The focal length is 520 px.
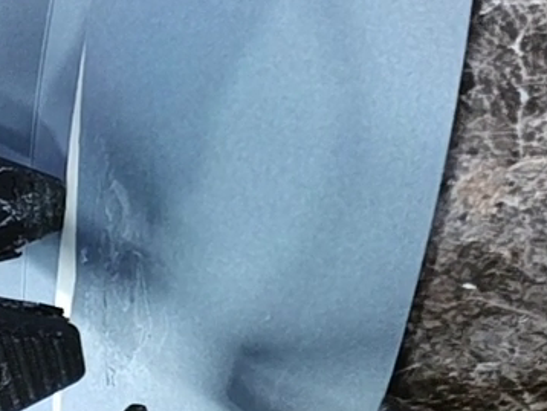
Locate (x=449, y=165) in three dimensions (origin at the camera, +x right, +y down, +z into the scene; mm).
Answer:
(31, -7, 89)

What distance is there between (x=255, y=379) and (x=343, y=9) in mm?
77

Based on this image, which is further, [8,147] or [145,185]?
[8,147]

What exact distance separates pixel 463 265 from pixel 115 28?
0.306 feet

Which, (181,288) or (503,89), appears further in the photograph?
(181,288)

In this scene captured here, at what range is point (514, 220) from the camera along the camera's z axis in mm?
85

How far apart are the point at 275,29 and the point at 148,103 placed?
0.034 metres

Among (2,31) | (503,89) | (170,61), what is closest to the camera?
(503,89)

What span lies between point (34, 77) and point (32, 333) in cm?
8.1

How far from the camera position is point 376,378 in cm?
9.7

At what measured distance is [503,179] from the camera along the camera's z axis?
8.5 centimetres

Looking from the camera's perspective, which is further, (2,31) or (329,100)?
(2,31)

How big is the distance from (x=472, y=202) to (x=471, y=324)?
0.022 meters

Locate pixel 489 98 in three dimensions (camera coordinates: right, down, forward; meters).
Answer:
(0.037, -0.018, 0.084)

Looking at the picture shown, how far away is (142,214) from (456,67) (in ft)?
0.242

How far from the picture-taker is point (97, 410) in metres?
0.133

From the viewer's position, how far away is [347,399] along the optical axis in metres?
0.100

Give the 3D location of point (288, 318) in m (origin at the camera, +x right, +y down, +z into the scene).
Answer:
(0.003, 0.023, 0.103)

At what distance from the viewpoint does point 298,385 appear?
10.4 centimetres

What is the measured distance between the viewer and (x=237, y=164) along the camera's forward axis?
0.104 m

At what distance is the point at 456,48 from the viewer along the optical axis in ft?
0.277

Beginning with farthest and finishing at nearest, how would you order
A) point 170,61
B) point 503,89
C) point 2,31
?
point 2,31 > point 170,61 > point 503,89

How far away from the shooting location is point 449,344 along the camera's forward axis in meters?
0.092
